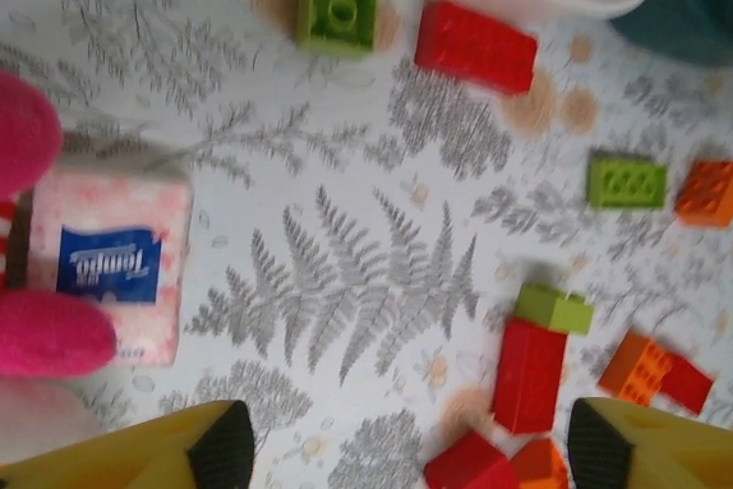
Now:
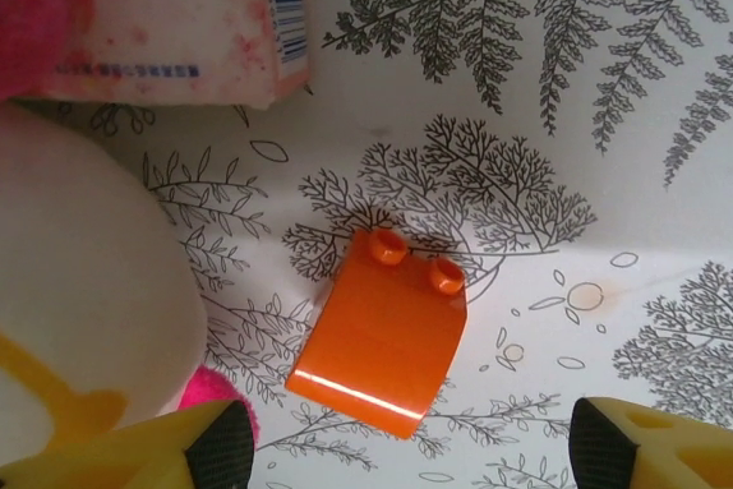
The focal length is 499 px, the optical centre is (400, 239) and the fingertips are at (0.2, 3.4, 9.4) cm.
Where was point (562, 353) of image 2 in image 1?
[301, 483]
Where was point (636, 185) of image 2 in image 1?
[328, 387]
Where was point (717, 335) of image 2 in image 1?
[373, 458]
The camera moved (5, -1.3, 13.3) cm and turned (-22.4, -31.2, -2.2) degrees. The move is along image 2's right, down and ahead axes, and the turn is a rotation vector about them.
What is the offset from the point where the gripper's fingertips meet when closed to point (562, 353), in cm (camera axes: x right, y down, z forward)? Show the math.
In image 1: (301, 483)
Lens distortion: small
With the camera's turn undone = (301, 483) rotated by (22.4, 31.2, 2.2) degrees = (576, 273)
Shift in y = 273 − 353 = -80 px
Pixels from centre = 273 − 239 = 34 px
Depth = (focal length × move down − pixels from centre × move ahead) / shift = (499 × (-1.3) − 34 × 13.3) / (-80) = (-648.7 − 452.2) / (-80) = -1100.9 / (-80) = 13.8 cm
Right of the camera = (x − centre x) × depth / focal length = (562 − 400) × 13.8 / 499 = 4.5 cm
Down from the camera = (y − centre y) × depth / focal length = (353 − 239) × 13.8 / 499 = 3.2 cm
From the fingertips = (right, down, depth) − fingertips = (4.5, 3.2, 13.8) − (0.2, 3.4, 9.4) = (4.3, -0.2, 4.4) cm
Would closing now pinch that exact spot? no
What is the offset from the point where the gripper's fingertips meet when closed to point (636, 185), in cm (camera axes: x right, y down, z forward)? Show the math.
In image 1: (328, 387)
Lens distortion: small
With the camera's turn undone = (328, 387) rotated by (22.4, 31.2, 2.2) degrees = (611, 189)
Shift in x = 611 − 636 = -25 px
Pixels from centre = 611 − 400 = 211 px
Depth = (focal length × move right − pixels from centre × move ahead) / shift = (499 × 5 − 211 × 13.3) / (-25) = (2495 − 2806.3) / (-25) = -311.3 / (-25) = 12.5 cm
Right of the camera = (x − centre x) × depth / focal length = (636 − 400) × 12.5 / 499 = 5.9 cm
Down from the camera = (y − centre y) × depth / focal length = (185 − 239) × 12.5 / 499 = -1.4 cm
From the fingertips = (right, down, depth) − fingertips = (5.9, -1.4, 12.5) − (0.2, 3.4, 9.4) = (5.7, -4.8, 3.1) cm
Would closing now pinch that exact spot? no
